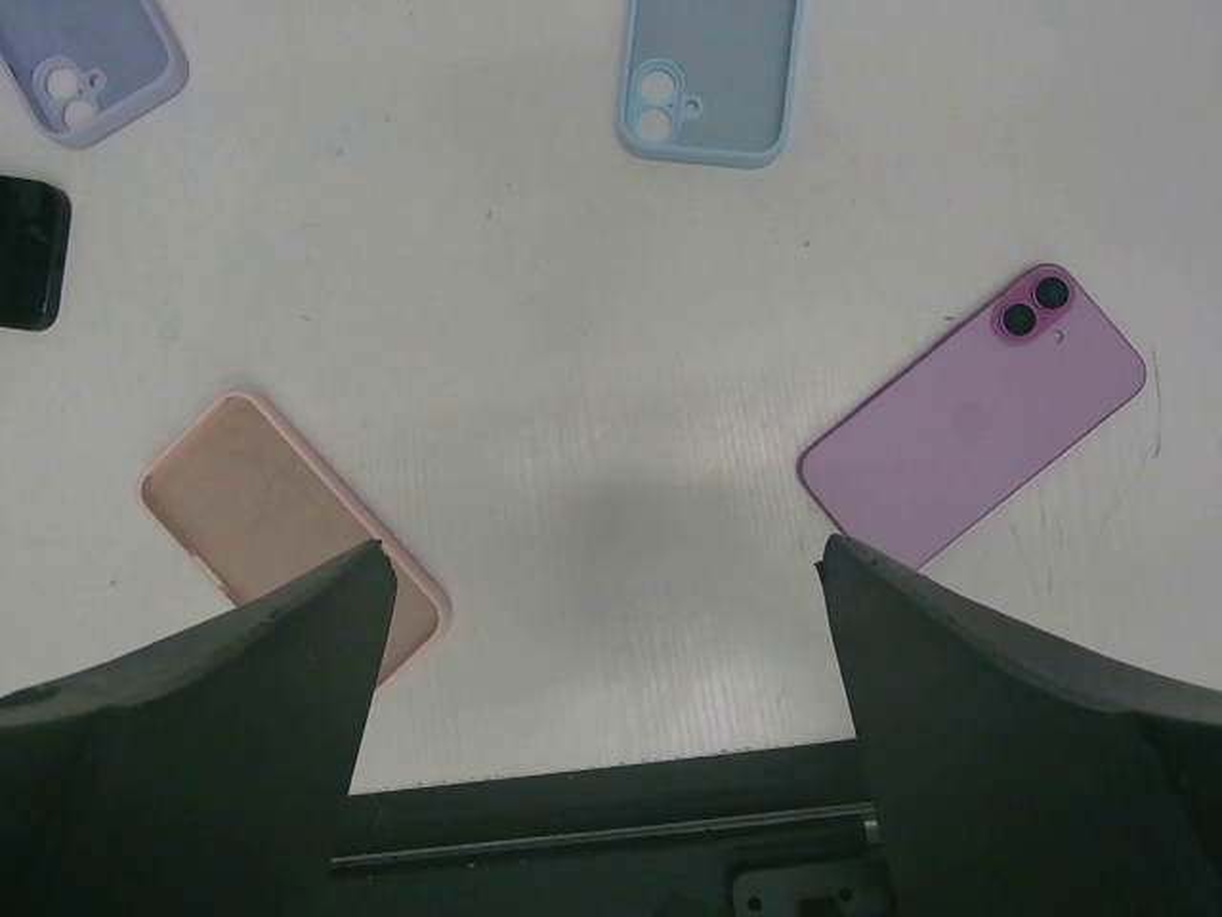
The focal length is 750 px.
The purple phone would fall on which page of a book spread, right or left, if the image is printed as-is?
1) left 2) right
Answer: 2
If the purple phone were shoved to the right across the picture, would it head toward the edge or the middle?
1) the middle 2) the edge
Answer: 2
